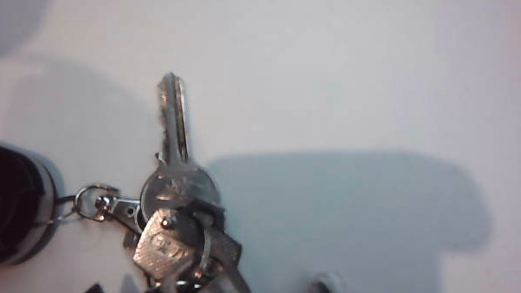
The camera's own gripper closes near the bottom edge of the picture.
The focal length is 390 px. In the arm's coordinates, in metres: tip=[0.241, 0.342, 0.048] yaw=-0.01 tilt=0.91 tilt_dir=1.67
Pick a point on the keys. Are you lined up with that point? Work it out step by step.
Keys: at (179, 217)
Where the gripper would land, going straight down: (219, 289)
Gap right in the picture ≈ -0.012 m
Gap up in the picture ≈ 0.019 m
Picture right, in the arm's axes = (cos(yaw), sin(yaw)) = (cos(-0.01), sin(-0.01)) = (1.000, -0.010)
Picture up, in the arm's axes = (-sin(yaw), cos(yaw)) = (0.010, 1.000)
Move = gap right × picture right + gap up × picture up = -0.012 × (1.000, -0.010) + 0.019 × (0.010, 1.000) = (-0.012, 0.019) m
Goal = tip + move = (0.241, 0.342) + (-0.012, 0.019) = (0.229, 0.361) m
Distance to move = √((-0.012)² + 0.019²) = 0.022 m
Lined up (within 0.02 m)? 0.022 ≥ 0.02, so no
